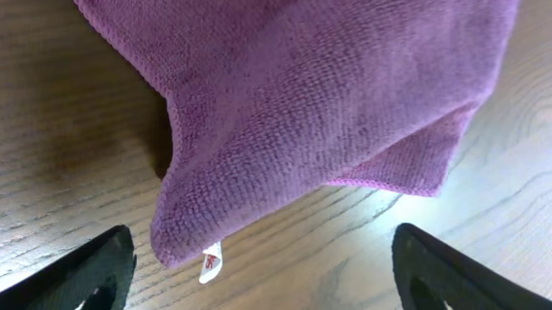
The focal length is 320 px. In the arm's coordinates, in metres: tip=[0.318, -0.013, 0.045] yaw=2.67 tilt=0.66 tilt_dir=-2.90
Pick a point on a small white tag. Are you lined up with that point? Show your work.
Small white tag: pixel (209, 263)
Where the gripper would land if lowered vertically: (193, 206)
Gap right in the image ≈ 0.008 m
Gap up in the image ≈ -0.029 m
Image right, in the arm's axes = (cos(yaw), sin(yaw)) = (cos(2.67), sin(2.67)) = (-0.891, 0.454)
Image up, in the arm's axes = (-sin(yaw), cos(yaw)) = (-0.454, -0.891)
Move = gap right × image right + gap up × image up = 0.008 × (-0.891, 0.454) + (-0.029) × (-0.454, -0.891) = (0.006, 0.029) m
Target = tip + move = (0.318, -0.013) + (0.006, 0.029) = (0.324, 0.016) m
Distance to move = √(0.006² + 0.029²) = 0.030 m
Lined up (within 0.02 m)? 0.030 ≥ 0.02, so no
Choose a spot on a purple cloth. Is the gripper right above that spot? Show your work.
Purple cloth: pixel (320, 76)
Where the gripper would land if lowered vertically: (193, 206)
Gap right in the image ≈ 0.013 m
Gap up in the image ≈ 0.052 m
Image right, in the arm's axes = (cos(yaw), sin(yaw)) = (cos(2.67), sin(2.67)) = (-0.891, 0.454)
Image up, in the arm's axes = (-sin(yaw), cos(yaw)) = (-0.454, -0.891)
Move = gap right × image right + gap up × image up = 0.013 × (-0.891, 0.454) + 0.052 × (-0.454, -0.891) = (-0.035, -0.040) m
Target = tip + move = (0.318, -0.013) + (-0.035, -0.040) = (0.283, -0.053) m
Distance to move = √((-0.035)² + (-0.040)²) = 0.053 m
Lined up (within 0.02 m)? 0.053 ≥ 0.02, so no
